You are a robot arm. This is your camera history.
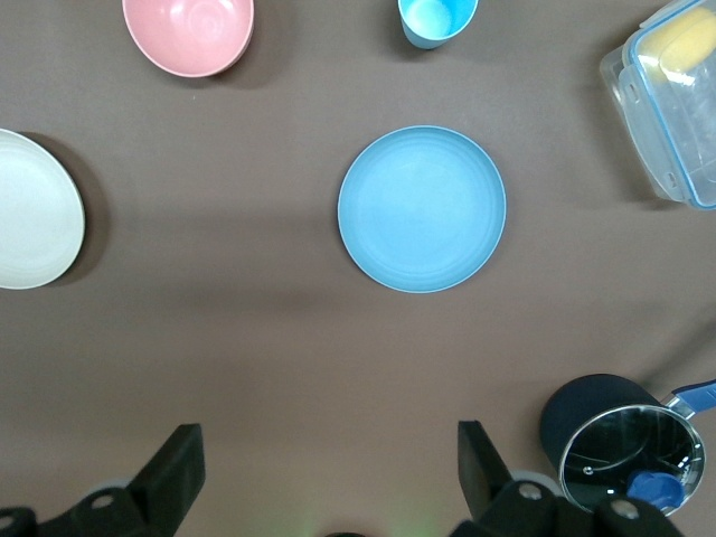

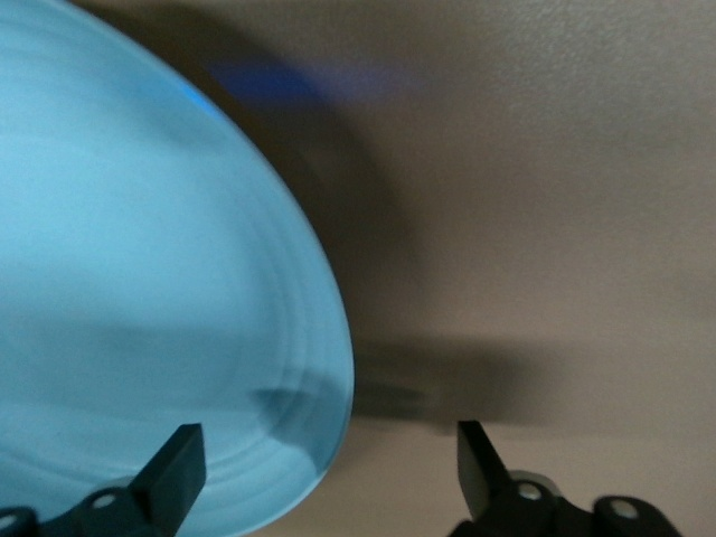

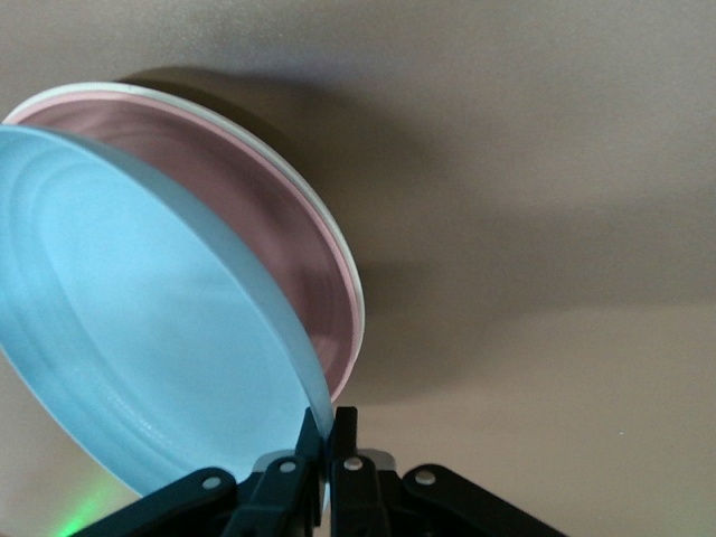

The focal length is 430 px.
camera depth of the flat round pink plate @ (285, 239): 18 cm.
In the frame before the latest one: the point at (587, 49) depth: 10 cm.
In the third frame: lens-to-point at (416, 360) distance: 25 cm.
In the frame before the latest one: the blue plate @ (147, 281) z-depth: 14 cm.
